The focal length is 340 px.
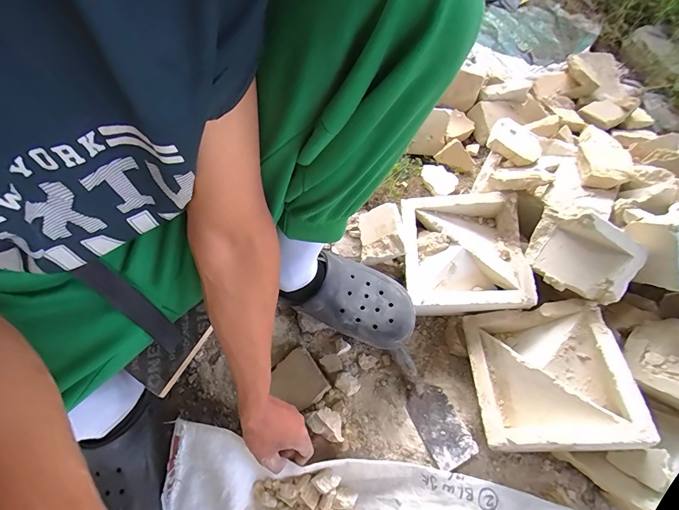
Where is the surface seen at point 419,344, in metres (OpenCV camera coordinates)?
(0.146, 0.162, 0.609)

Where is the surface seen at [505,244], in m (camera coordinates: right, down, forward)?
(0.297, -0.019, 0.598)

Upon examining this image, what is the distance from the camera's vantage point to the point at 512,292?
52.8 cm

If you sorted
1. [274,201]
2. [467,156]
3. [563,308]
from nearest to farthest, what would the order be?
[274,201] < [563,308] < [467,156]

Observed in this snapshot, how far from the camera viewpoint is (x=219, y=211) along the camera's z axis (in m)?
0.268

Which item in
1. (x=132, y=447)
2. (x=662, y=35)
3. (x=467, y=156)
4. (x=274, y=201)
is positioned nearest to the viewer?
(x=274, y=201)

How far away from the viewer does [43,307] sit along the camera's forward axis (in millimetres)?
330

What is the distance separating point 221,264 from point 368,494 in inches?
17.13

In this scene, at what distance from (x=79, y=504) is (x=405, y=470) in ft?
1.379

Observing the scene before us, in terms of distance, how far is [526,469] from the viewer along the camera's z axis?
1.731ft

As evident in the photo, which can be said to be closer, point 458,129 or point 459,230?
point 459,230

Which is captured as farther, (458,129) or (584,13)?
(584,13)

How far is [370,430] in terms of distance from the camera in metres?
0.541

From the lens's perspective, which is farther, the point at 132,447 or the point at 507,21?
the point at 507,21

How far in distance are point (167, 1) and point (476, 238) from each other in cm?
56.9

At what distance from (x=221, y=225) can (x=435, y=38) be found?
0.203 m

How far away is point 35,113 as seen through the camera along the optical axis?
0.580ft

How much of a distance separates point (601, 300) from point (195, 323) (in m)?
0.599

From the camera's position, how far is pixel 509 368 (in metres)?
0.526

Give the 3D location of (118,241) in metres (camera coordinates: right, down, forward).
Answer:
(-0.193, -0.012, 0.292)

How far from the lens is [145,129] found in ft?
0.635

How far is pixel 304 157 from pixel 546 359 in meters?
0.511

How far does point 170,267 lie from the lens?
356 mm
